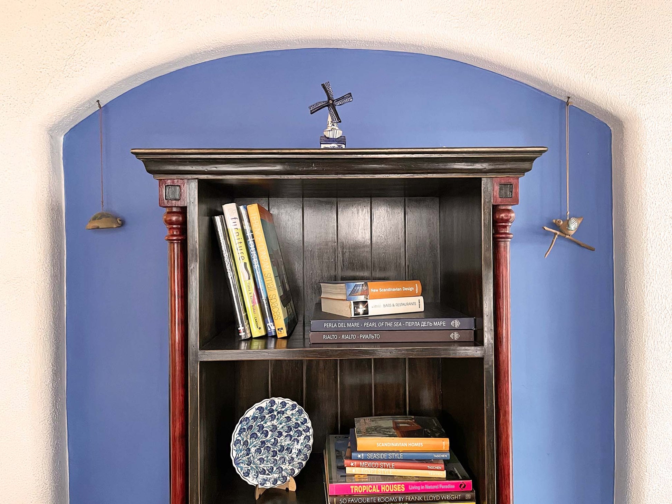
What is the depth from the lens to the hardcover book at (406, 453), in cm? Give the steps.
Opposite edges: (349, 435), (449, 459)
Actual span parallel to the image plane ≈ 24.1 cm
Apparent span = √((449 - 349)² + (459 - 435)²) = 103 px
Focal length ≈ 460 px
Depth = focal length · actual span / apparent span = 460 · 24.1 / 103 = 107.6 cm
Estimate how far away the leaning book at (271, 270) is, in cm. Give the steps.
Opposite edges: (257, 203), (288, 335)
Actual span parallel to the image plane ≈ 31.5 cm
Apparent span = √((288 - 257)² + (335 - 203)²) = 136 px
Depth = focal length · actual span / apparent span = 460 · 31.5 / 136 = 106.5 cm
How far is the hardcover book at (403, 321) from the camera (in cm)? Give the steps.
Opposite edges: (311, 317), (474, 318)
Actual span parallel to the image plane ≈ 35.9 cm
Apparent span = √((474 - 311)² + (318 - 317)²) = 163 px
Depth = focal length · actual span / apparent span = 460 · 35.9 / 163 = 101.3 cm
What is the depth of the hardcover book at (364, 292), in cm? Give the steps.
Opposite edges: (321, 292), (421, 288)
Actual span parallel to the image plane ≈ 23.6 cm
Apparent span = √((421 - 321)² + (292 - 288)²) = 100 px
Depth = focal length · actual span / apparent span = 460 · 23.6 / 100 = 108.6 cm
